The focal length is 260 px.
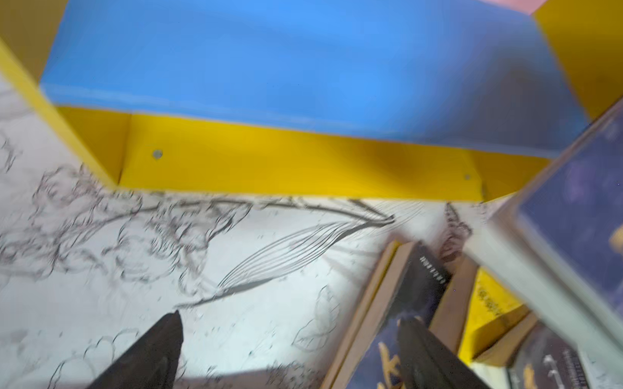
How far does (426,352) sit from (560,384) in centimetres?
34.0

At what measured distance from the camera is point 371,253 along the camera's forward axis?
0.324 metres

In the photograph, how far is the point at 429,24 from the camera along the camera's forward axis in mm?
263

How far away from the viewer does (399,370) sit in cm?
24.4

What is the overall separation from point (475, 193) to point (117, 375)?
45.2 centimetres

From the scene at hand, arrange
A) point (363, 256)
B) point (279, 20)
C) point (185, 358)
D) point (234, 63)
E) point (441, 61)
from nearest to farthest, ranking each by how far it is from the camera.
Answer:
1. point (234, 63)
2. point (279, 20)
3. point (185, 358)
4. point (441, 61)
5. point (363, 256)

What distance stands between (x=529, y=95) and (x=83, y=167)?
1.513 ft

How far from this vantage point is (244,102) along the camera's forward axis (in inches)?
6.28

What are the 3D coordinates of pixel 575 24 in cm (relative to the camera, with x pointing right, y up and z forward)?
(30.1, 18.4, 31.8)

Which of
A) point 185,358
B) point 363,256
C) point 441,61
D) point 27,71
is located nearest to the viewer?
point 27,71

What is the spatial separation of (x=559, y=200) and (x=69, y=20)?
26.7 cm

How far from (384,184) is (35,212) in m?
0.377

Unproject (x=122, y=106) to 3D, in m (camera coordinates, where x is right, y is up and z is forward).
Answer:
(-0.109, 0.048, 0.137)

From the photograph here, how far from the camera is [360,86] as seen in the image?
20.2cm

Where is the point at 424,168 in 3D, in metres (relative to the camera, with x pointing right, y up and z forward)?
(0.160, 0.036, 0.387)

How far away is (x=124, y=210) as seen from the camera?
242mm

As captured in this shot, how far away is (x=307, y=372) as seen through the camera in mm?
256

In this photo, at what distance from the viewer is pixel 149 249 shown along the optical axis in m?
0.240

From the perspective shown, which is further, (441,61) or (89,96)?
(441,61)

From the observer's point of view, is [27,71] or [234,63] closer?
[27,71]

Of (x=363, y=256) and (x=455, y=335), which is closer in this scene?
(x=455, y=335)

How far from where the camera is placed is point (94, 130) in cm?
18.4

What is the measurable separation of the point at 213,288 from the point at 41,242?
0.156 meters
